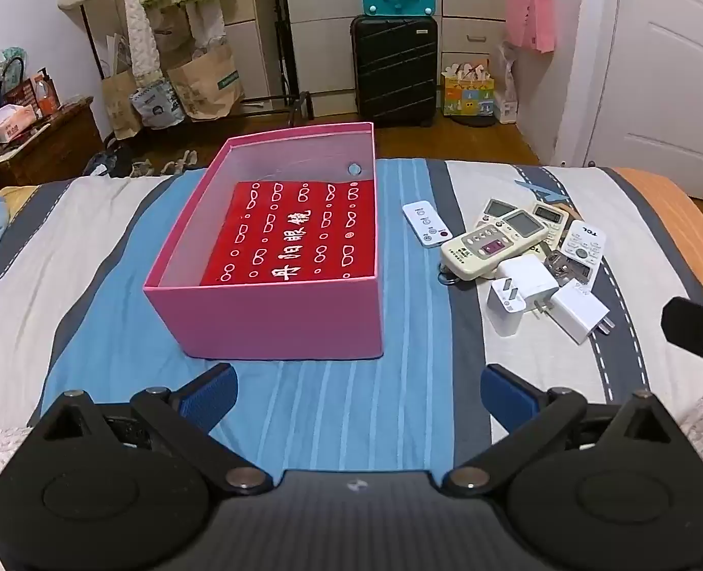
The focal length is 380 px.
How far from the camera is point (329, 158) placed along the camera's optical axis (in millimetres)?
505

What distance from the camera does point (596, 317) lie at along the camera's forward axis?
1.084 ft

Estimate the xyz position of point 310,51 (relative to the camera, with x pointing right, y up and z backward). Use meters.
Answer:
(-0.188, 1.062, -1.499)

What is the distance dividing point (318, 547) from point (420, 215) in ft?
1.541

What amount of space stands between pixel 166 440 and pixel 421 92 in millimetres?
1719

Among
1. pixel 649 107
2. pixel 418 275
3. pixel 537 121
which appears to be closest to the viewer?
pixel 418 275

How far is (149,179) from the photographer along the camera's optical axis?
26.18 inches

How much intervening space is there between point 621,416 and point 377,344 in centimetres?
27.1

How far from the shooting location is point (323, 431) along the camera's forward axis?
12.20 inches

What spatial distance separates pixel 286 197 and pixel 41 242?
51.7 cm

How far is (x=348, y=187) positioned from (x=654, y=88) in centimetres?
134.5

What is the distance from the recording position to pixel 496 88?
5.197 ft

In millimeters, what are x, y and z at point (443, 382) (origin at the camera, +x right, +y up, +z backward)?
(82, -88, -330)

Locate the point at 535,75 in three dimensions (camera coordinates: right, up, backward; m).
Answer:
(0.780, 0.884, -1.297)

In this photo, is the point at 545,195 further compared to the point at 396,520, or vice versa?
the point at 545,195

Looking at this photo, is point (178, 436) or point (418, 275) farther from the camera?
point (418, 275)

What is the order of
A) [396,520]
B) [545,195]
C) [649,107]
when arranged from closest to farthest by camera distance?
1. [396,520]
2. [545,195]
3. [649,107]

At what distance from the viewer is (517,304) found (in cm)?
33.6

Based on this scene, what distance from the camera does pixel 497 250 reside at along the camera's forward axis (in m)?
0.395

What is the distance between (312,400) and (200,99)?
4.940 ft

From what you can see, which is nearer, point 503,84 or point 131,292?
point 131,292

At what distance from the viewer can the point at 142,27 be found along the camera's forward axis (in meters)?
0.971

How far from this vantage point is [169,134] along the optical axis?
178.1 cm
